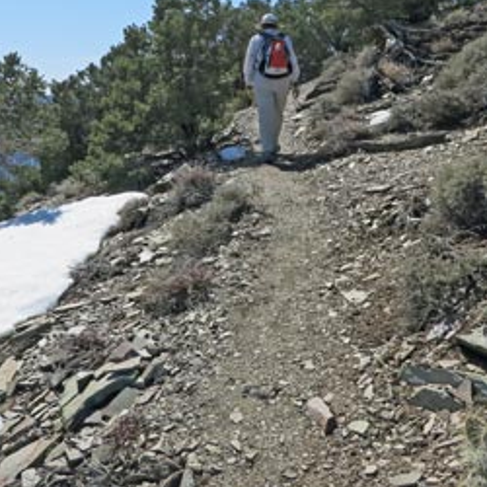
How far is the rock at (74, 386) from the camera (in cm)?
483.0
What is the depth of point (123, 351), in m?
5.164
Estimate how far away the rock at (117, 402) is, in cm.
457.8
